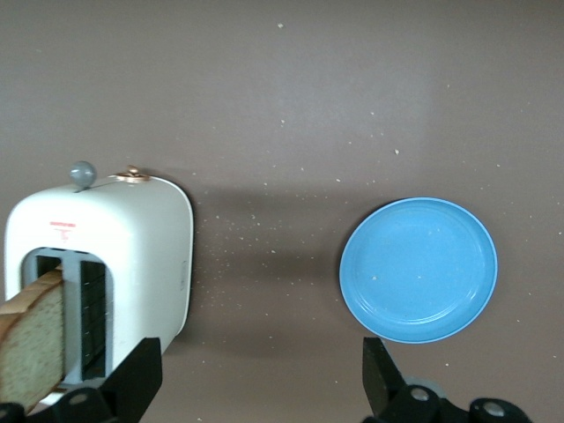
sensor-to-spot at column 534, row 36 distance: 39.8 centimetres
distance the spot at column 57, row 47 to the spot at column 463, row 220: 55.6 centimetres
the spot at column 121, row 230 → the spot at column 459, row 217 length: 38.5 centimetres
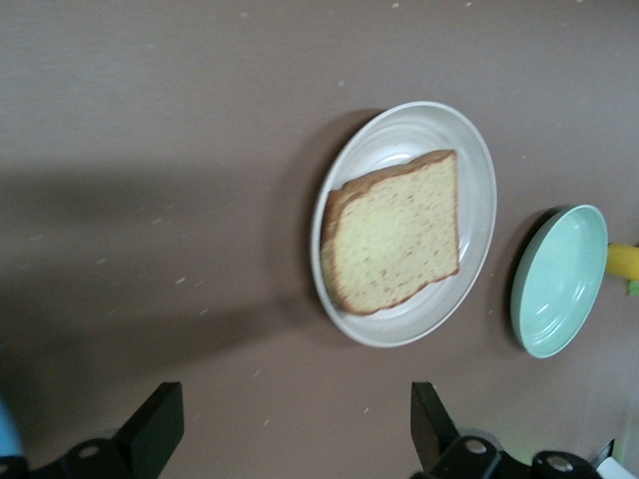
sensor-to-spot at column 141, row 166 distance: 21.9 centimetres
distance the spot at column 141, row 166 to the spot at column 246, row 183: 6.4 centimetres
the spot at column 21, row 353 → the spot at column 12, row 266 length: 4.8 centimetres
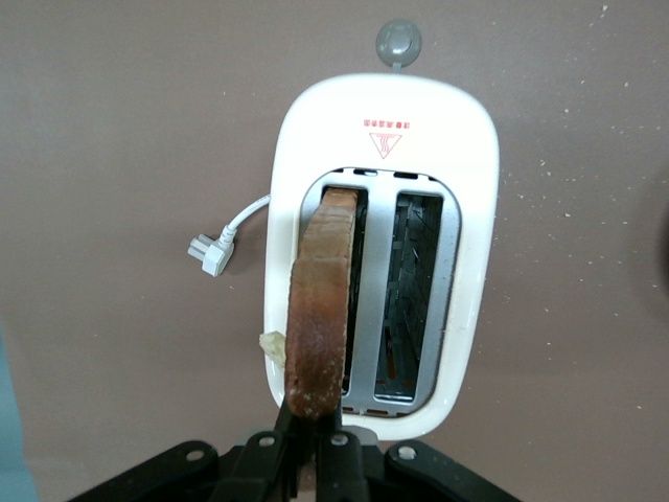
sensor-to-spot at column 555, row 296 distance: 39.0 centimetres
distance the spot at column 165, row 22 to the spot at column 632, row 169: 43.7 centimetres
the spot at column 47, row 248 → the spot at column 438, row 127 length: 41.5 centimetres
